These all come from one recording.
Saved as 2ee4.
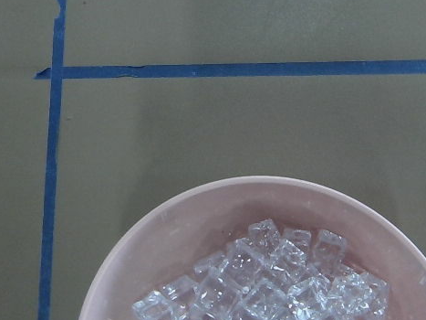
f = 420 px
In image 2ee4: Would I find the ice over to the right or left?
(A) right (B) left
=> (A) right
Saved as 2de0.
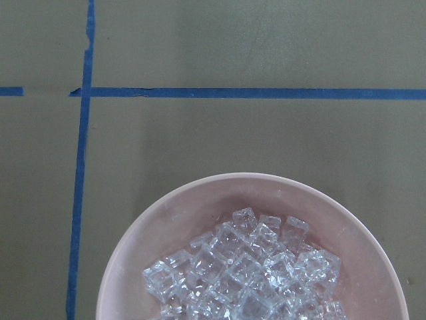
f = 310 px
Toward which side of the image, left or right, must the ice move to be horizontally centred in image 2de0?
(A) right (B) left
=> (B) left
